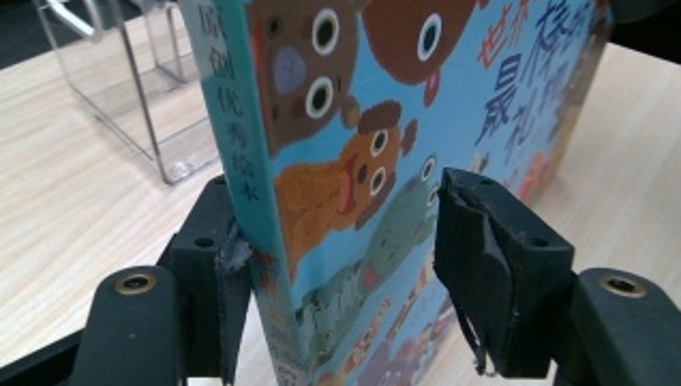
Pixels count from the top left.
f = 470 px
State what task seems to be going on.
The gripper seems to be grasping or placing an upright picture book.
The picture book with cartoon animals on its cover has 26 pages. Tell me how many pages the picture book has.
The picture book has 26 pages.
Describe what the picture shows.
A black two-jawed gripper is positioned around the spine edge of an upright blue picture book with cartoon animals and Chinese text on its cover, with a clear plastic organizer behind it on a light wood-grain surface.
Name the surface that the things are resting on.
A light wood-grain tabletop
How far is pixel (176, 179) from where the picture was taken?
318mm
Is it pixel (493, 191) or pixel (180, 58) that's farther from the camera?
pixel (180, 58)
